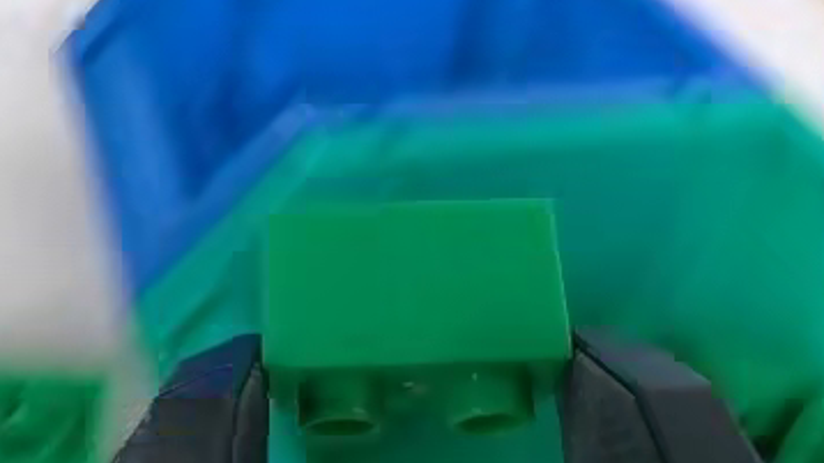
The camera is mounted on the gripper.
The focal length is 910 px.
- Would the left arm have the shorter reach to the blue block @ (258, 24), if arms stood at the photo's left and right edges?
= yes
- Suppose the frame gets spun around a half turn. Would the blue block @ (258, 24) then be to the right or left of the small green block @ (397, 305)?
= right
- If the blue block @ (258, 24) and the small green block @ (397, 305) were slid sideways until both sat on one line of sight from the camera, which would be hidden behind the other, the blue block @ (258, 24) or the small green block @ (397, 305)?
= the blue block
